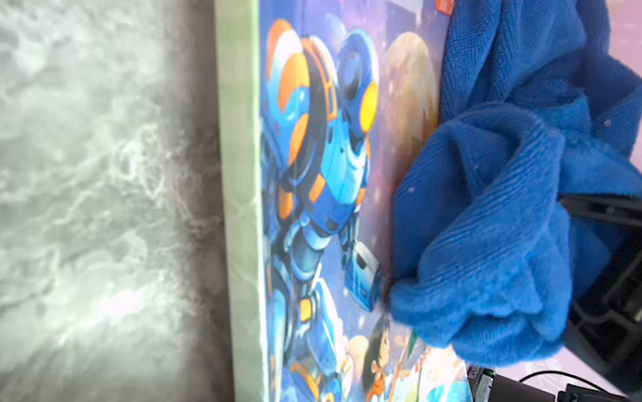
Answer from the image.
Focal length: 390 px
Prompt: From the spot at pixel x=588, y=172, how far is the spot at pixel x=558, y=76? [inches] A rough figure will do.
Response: Looks like 2 inches.

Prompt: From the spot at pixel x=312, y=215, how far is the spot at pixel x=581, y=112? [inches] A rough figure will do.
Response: Looks like 6 inches.

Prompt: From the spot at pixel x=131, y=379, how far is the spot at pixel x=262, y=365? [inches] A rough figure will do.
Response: Looks like 1 inch.

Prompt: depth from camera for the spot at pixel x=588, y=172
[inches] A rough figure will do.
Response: That's 7 inches.

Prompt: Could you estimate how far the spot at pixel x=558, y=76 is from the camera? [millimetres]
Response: The camera is 201 millimetres from the spot at pixel x=558, y=76.

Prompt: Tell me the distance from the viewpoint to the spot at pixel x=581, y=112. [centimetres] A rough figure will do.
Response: Looks like 19 centimetres.

